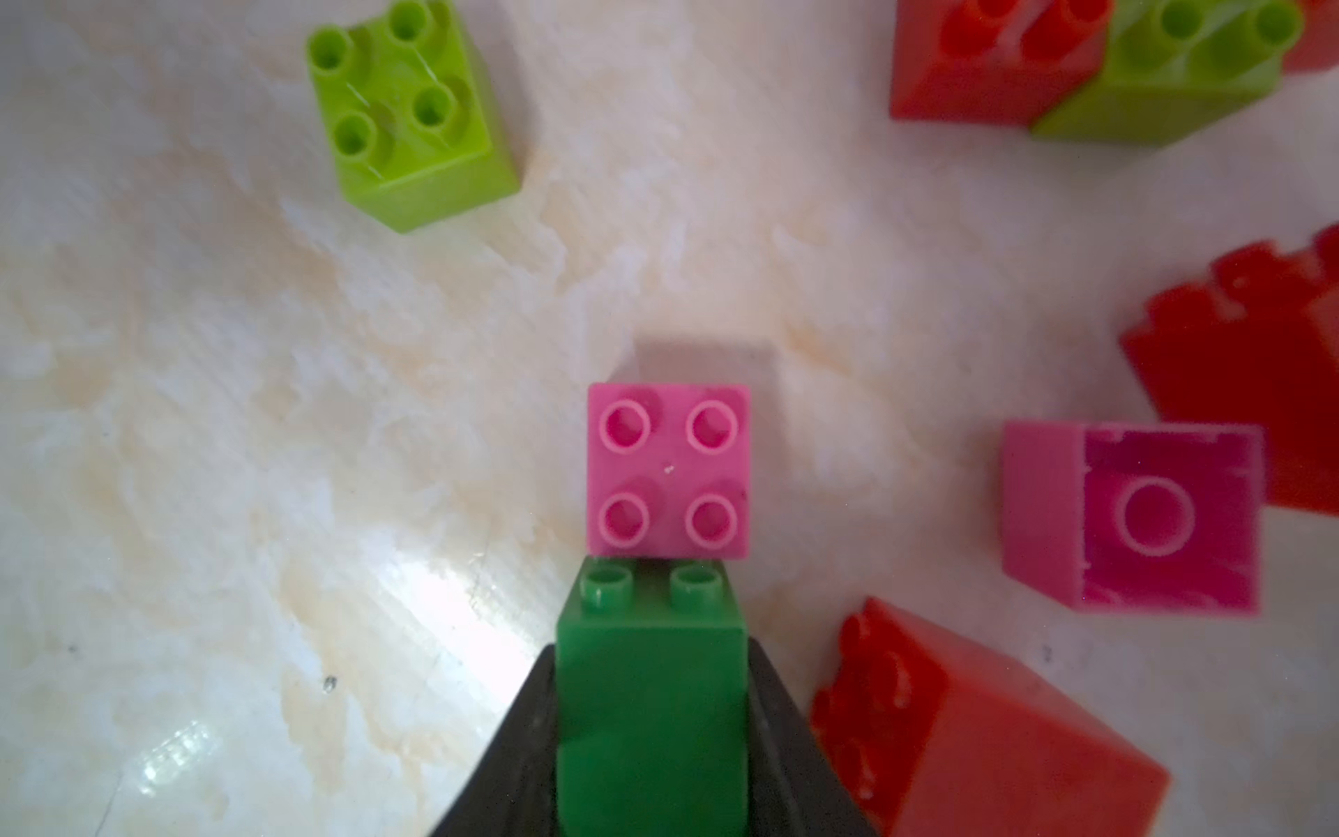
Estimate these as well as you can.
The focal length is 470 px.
If a visual-servo error is the red block at x=992, y=62's pixel position minus the pink brick at x=667, y=434's, does the x part of that error point left or right? -> right
If the arm picks up objects in order from the right of the image to the left, which does it grab first, the red block at x=992, y=62 or the green brick at x=653, y=635? -> the red block
In a NumPy image array indexed as img[row, col] with row 0 at the top, is the row index of the green brick at x=653, y=635 smaller than that of the pink brick at x=667, y=434? -> no
